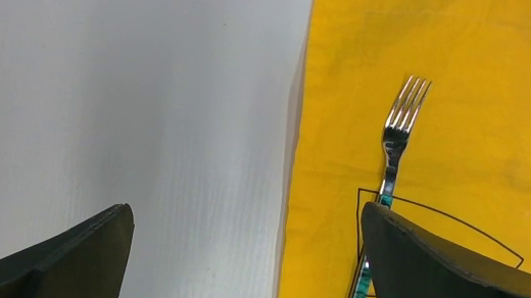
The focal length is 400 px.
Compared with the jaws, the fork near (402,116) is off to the right.
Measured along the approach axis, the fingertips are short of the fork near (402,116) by 16.5 cm.
